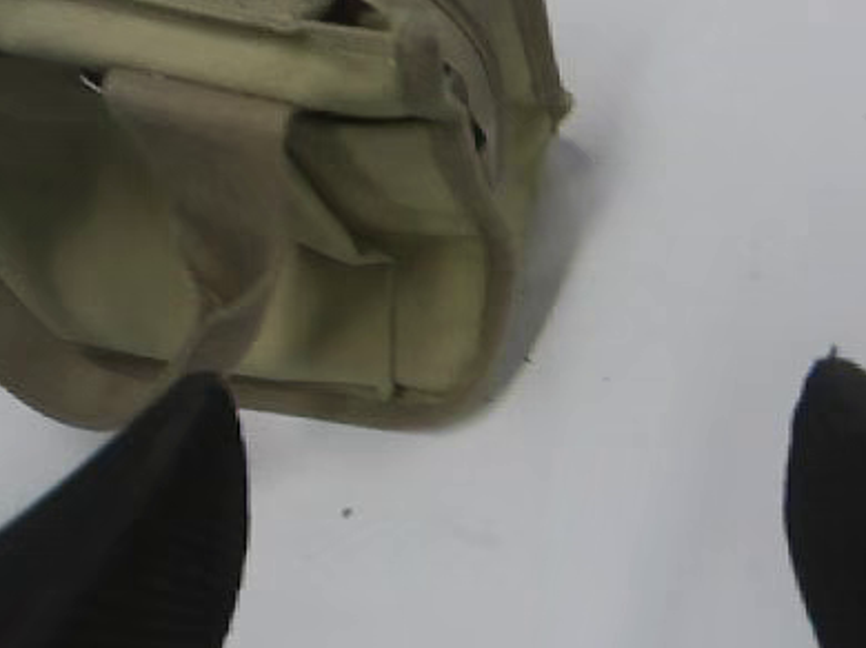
The bag near [185, 72] lies to the gripper's left.
For the fingertips to be even with the bag near [185, 72], the arm must advance 16.1 cm.
